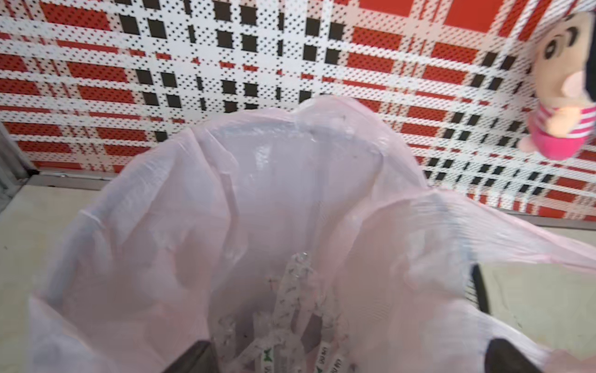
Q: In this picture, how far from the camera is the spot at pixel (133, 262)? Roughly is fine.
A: about 20 centimeters
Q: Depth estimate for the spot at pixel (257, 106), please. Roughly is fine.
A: about 49 centimeters
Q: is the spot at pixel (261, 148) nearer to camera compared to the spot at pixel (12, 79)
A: yep
